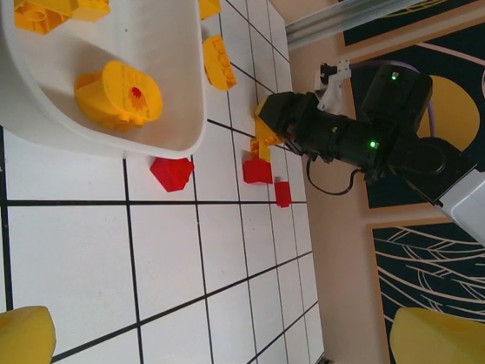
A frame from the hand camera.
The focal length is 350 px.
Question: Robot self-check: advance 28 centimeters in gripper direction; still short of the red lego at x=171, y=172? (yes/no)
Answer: no

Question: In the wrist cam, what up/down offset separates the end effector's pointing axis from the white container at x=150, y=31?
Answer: 7.0 centimeters up

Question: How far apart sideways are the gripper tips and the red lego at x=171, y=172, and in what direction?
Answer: 4.4 centimeters left

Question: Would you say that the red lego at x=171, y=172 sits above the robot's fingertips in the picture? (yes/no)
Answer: yes

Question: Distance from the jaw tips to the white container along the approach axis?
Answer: approximately 27.7 centimeters

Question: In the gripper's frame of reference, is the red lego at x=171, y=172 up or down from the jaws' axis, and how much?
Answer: 4.6 centimeters down

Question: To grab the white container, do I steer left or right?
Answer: left

